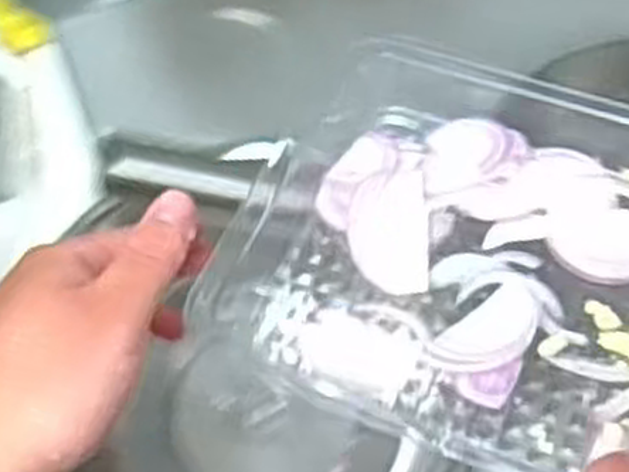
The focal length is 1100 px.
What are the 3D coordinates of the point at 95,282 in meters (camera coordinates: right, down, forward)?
(-0.073, 0.015, 0.366)

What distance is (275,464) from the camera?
660mm

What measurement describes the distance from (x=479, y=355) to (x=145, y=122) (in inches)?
9.87

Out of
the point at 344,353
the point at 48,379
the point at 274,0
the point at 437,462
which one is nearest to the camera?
the point at 48,379

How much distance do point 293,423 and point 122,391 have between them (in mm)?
312

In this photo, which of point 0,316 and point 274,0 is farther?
point 274,0

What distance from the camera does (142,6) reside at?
559 millimetres

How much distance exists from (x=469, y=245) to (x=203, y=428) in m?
0.267

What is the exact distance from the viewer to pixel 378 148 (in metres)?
0.480

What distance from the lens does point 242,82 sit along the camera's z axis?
587 millimetres

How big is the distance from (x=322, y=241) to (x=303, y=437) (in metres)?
0.224

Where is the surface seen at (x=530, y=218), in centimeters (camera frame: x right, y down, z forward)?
(8.9, -0.7, 45.6)

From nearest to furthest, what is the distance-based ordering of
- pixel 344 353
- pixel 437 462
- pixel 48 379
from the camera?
pixel 48 379, pixel 344 353, pixel 437 462

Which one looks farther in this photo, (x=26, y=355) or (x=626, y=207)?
(x=626, y=207)

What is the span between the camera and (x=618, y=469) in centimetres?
36.7

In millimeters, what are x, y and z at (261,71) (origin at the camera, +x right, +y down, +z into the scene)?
(-29, -88, 588)

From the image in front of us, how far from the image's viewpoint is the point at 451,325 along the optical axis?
1.423 feet

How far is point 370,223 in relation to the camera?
1.491ft

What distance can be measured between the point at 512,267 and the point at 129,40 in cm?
24.1

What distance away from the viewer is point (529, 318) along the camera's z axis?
433 millimetres

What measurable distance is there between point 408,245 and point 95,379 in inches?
6.12

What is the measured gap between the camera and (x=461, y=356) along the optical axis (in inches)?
16.76

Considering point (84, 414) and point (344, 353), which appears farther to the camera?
point (344, 353)
